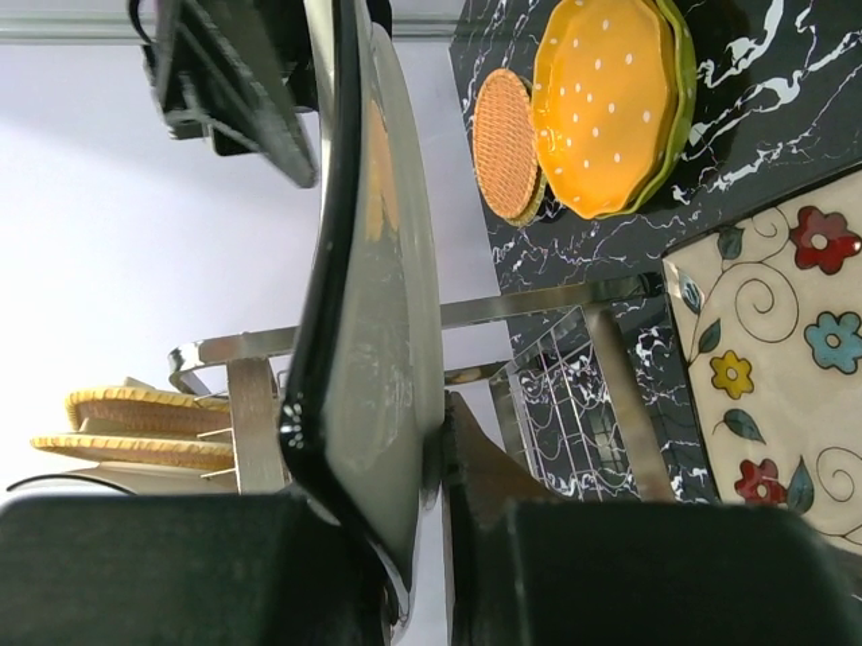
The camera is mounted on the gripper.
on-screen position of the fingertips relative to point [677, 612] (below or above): above
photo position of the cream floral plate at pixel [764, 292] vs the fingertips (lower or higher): higher
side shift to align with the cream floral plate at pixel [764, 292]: right 213 millimetres
